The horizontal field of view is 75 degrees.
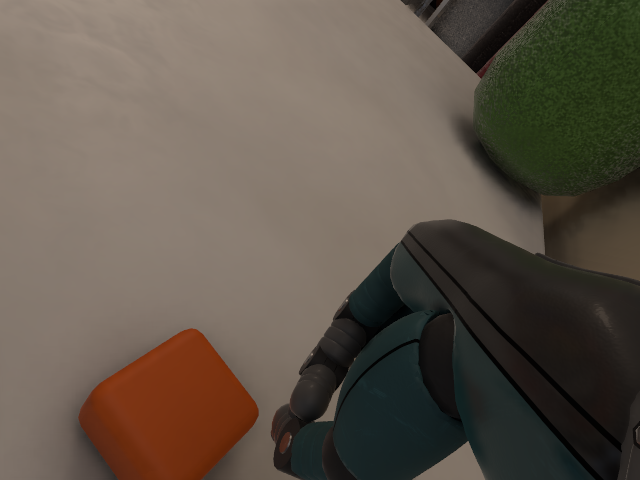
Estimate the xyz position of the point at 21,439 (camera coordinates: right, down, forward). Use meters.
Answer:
(-0.129, 0.086, 0.180)

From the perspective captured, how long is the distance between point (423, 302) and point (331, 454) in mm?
47

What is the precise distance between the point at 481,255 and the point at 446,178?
1.826 ft

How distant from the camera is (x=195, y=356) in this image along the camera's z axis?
203mm

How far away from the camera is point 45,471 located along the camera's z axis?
179 millimetres

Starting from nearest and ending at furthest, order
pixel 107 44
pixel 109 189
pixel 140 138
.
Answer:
pixel 109 189, pixel 140 138, pixel 107 44

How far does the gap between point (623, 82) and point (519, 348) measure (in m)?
0.669

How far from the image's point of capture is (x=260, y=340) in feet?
0.909

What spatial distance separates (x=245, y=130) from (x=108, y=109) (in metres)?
0.123

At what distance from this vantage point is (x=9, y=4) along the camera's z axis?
32.1 cm

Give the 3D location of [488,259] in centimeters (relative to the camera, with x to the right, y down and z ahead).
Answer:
(3.7, 0.4, 9.2)

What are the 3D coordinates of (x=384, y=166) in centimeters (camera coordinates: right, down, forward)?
(8.2, -9.3, 52.8)

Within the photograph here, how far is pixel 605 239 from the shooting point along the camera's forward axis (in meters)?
0.678

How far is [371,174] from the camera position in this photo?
19.53 inches

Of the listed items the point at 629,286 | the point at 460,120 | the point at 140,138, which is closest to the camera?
the point at 629,286

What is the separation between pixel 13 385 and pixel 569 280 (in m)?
0.224

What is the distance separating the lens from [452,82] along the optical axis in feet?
3.211

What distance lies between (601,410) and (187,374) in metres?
0.178

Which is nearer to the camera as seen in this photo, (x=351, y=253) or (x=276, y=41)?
(x=351, y=253)

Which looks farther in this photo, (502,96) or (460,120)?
(460,120)

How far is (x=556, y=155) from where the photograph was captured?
2.124 feet

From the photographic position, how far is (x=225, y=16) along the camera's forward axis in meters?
0.514

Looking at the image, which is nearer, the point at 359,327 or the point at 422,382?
the point at 422,382
